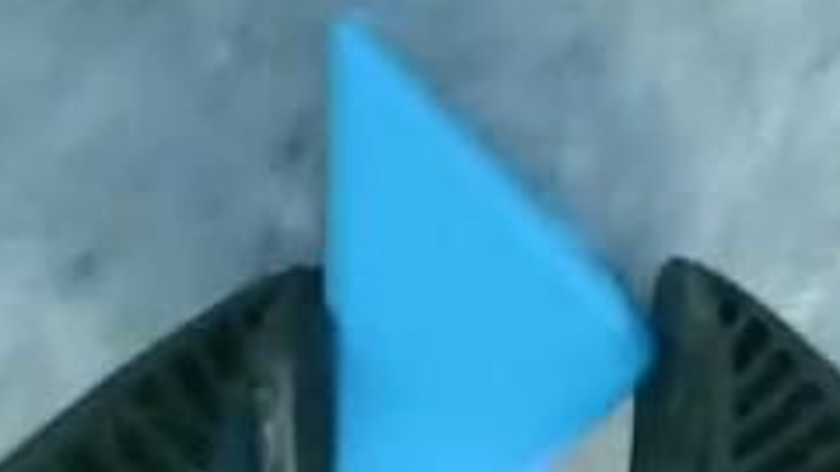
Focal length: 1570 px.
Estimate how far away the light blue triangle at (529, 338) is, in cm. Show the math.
True span: about 2.4 cm
Edge pixels: (329, 337), (648, 340)
Span in the image = sqrt((648 - 329)^2 + (340 - 337)^2) = 319 px
Depth = focal length * true span / span in the image = 1570 * 2.4 / 319 = 11.8 cm
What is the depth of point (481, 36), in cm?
13.7
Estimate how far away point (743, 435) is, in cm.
10.4
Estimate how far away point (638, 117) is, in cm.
13.8
